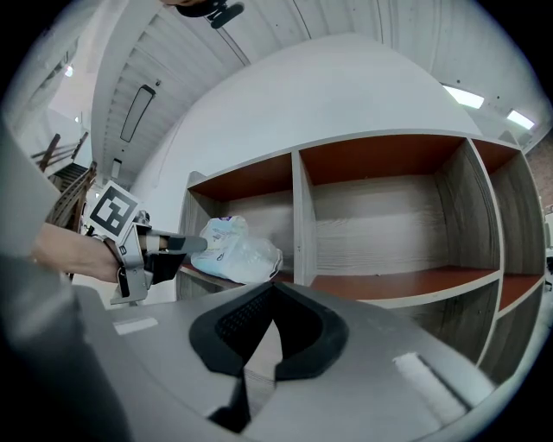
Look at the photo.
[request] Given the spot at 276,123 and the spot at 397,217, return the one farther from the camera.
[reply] The spot at 276,123
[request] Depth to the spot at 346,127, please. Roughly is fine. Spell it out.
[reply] Twenty-nine centimetres
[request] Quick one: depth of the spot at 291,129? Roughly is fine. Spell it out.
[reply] Thirty-six centimetres
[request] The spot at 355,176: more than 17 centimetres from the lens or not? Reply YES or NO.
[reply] YES
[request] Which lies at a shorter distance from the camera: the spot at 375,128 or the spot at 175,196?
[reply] The spot at 375,128
